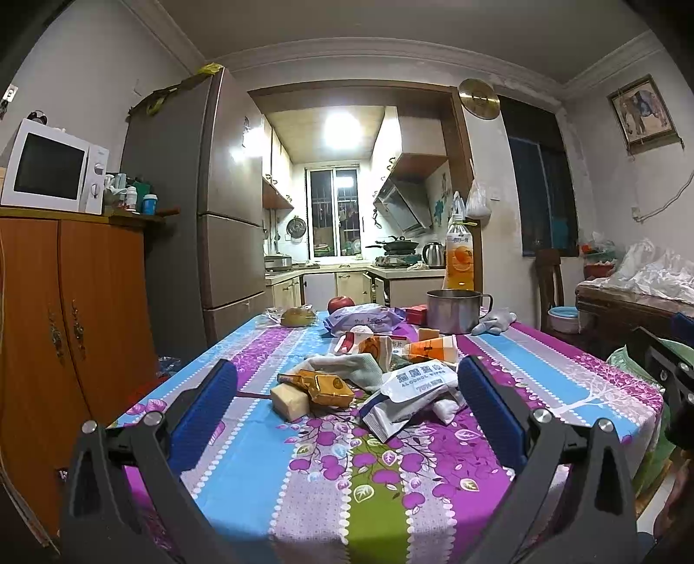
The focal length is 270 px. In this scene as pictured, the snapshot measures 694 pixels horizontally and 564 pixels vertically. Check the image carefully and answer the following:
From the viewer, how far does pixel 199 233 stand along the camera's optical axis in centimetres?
82.7

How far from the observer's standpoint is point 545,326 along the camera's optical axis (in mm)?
1392

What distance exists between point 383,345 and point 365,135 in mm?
2962

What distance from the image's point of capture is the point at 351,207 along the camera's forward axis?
12.214ft

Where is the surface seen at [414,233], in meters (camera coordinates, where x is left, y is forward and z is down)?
(-0.690, 2.724, -0.570)

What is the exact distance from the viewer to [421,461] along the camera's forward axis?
0.656 ft

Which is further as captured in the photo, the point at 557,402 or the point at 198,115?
the point at 198,115

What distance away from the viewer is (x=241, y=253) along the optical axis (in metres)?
1.093

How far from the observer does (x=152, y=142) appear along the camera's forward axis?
80.3 centimetres

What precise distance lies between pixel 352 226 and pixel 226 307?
3.015 meters

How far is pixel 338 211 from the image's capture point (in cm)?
371.7

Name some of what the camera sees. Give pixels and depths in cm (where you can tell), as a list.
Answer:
- purple bag (364,319)
- alcohol wipes packet (416,382): 26.9 cm
- steel pot (453,310): 55.9 cm
- wooden cabinet (65,330)
- table (243,456): 20.9 cm
- orange drink bottle (460,256): 70.2 cm

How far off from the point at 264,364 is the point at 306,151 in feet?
10.777

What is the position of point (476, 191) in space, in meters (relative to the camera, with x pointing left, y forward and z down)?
(-0.777, 1.432, -0.584)

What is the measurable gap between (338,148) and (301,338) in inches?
122.07

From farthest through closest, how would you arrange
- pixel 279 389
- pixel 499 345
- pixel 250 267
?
pixel 250 267 → pixel 499 345 → pixel 279 389

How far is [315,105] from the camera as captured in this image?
63.94 inches
